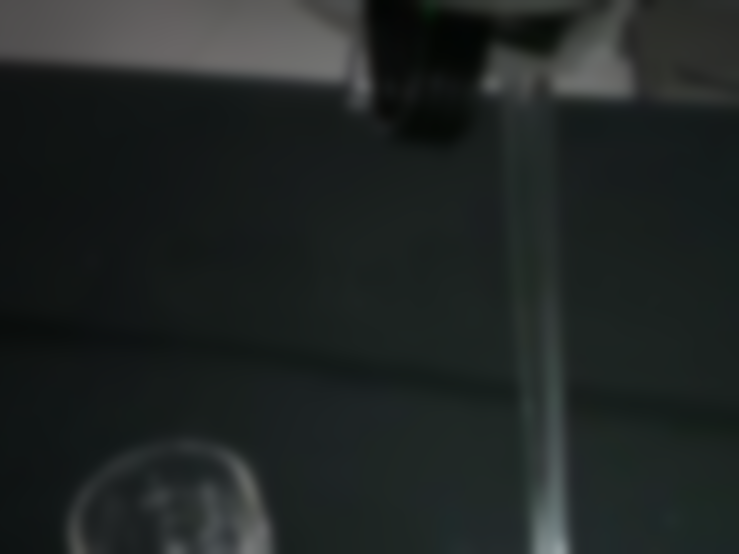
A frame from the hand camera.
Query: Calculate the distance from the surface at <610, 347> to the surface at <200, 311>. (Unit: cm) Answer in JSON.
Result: {"result_cm": 24.6}
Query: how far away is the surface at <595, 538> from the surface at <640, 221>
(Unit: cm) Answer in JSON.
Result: {"result_cm": 26.3}
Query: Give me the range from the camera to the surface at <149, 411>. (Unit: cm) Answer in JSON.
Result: {"result_cm": 54.8}
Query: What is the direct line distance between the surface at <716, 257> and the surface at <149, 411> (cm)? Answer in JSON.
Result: {"result_cm": 35.9}
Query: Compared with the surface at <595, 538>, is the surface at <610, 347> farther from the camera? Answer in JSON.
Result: {"result": true}
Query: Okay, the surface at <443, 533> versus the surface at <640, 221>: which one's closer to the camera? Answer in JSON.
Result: {"result": "surface at <443, 533>"}
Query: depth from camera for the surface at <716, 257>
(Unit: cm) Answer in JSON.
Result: {"result_cm": 63.2}
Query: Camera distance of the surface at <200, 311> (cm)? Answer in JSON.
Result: {"result_cm": 61.4}
